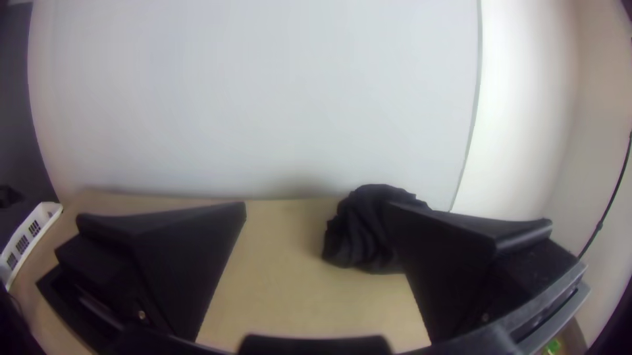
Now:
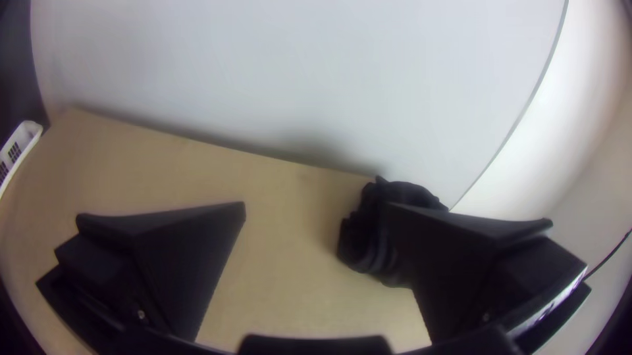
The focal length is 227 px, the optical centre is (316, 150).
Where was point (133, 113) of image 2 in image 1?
[142, 190]
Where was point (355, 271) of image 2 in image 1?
[342, 269]
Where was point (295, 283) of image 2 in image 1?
[288, 286]
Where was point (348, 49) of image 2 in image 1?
[297, 96]
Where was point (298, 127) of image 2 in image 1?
[280, 173]
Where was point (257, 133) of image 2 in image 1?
[248, 186]
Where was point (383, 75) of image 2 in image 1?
[333, 108]
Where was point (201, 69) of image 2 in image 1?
[191, 142]
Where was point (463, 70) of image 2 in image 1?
[400, 77]
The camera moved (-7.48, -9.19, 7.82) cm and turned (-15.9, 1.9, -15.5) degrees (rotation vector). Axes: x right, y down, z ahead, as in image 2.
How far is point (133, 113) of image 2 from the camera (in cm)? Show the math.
In image 1: (142, 190)
Lens distortion: too large to triangulate
Depth ≈ 57.4 cm
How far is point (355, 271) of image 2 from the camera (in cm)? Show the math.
In image 1: (342, 269)
Lens distortion: too large to triangulate
Depth ≈ 33.3 cm
